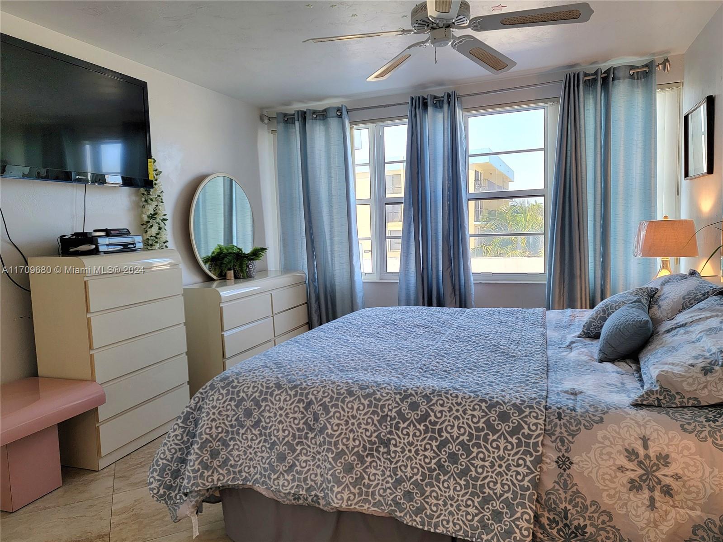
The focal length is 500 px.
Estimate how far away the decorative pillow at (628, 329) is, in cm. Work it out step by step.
Edge pixels: (626, 304), (625, 357)
Real span ~ 24.4 cm
Apparent span = sqrt((626 - 625)**2 + (357 - 304)**2) = 53 px
Depth = focal length * real span / apparent span = 500 * 24.4 / 53 = 230.2 cm
